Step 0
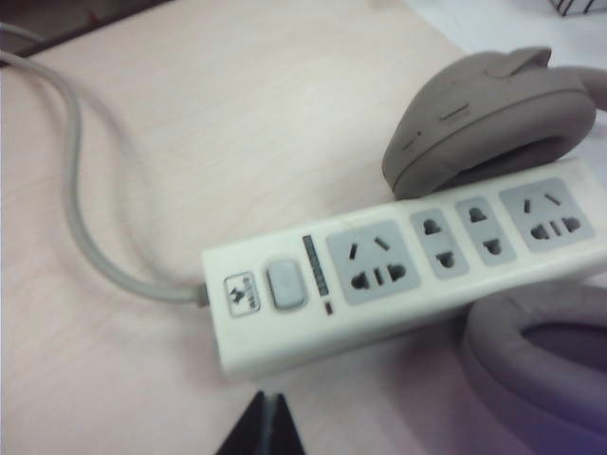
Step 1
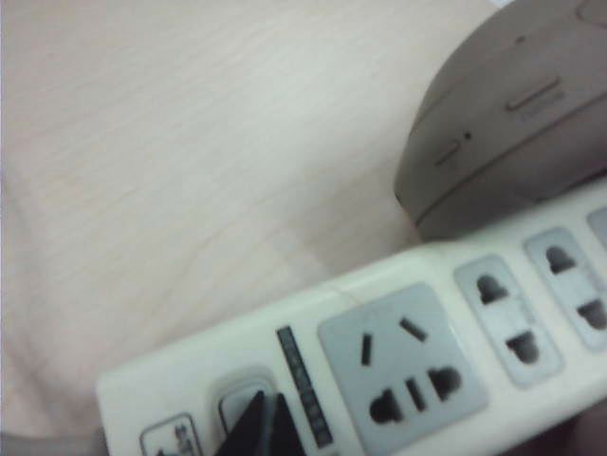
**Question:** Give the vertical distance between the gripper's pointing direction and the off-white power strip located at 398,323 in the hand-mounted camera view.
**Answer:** Just 0.3 cm up.

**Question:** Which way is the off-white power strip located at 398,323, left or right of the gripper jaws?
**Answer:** My answer: right.

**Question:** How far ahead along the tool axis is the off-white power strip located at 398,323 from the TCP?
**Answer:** About 2.1 cm.

